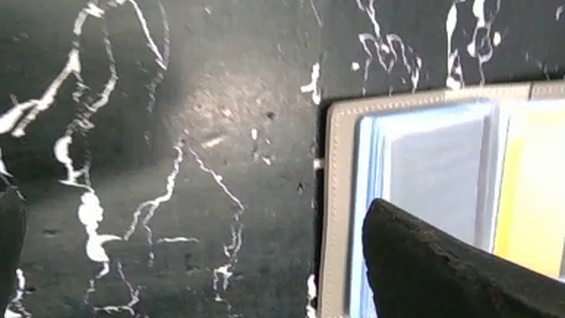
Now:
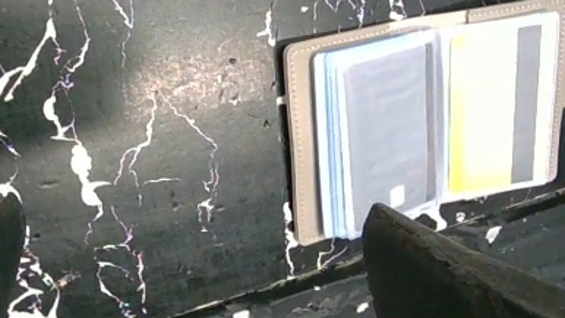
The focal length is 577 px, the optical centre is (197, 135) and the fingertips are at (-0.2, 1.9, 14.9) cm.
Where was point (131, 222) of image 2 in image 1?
[138, 283]
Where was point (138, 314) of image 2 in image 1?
out of view
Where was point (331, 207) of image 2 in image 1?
[361, 286]
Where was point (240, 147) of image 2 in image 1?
[269, 211]
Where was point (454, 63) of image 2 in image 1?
[511, 141]
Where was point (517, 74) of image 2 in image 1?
out of view
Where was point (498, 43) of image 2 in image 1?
[562, 123]
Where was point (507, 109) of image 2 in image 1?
[563, 195]
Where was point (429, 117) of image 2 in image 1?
[479, 197]
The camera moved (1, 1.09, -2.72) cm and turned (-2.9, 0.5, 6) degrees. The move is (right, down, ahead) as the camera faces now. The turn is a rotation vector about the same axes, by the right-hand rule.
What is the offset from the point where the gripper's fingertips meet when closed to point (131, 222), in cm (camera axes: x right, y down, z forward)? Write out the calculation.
Same point in image 1: (138, 283)
Lens distortion: small
With the camera's turn undone = (138, 283) rotated by (2.9, -0.5, -6) degrees = (148, 258)
Disparity in y = 258 - 222 = 36 px
Pixels from centre = 258 - 135 = 123 px
Depth = (focal length * move down - pixels from centre * move ahead) / disparity = (577 * 1.09 - 123 * (-2.72)) / 36 = (628.93 - (-334.56)) / 36 = 963.49 / 36 = 26.8 cm
Right of the camera = (x - centre x) * depth / focal length = (131 - 197) * 26.8 / 577 = -3.1 cm
Down from the camera = (y - centre y) * depth / focal length = (222 - 135) * 26.8 / 577 = 4.0 cm
From the fingertips = (right, down, depth) - fingertips = (-3.1, 4.0, 26.8) - (-0.2, 1.9, 14.9) = (-2.9, 2.1, 11.9) cm
Between the fingers? no
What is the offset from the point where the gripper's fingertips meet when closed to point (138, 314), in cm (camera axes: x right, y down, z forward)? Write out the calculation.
Same point in image 1: out of view, so can't triangulate
Estimated depth ≈ 27.6 cm
Right of the camera = (x - centre x) * depth / focal length = (138 - 197) * 27.6 / 577 = -2.8 cm
Down from the camera = (y - centre y) * depth / focal length = (314 - 135) * 27.6 / 577 = 8.6 cm
From the fingertips = (right, down, depth) - fingertips = (-2.8, 8.6, 27.6) - (-0.2, 1.9, 14.9) = (-2.6, 6.7, 12.7) cm
Between the fingers? no
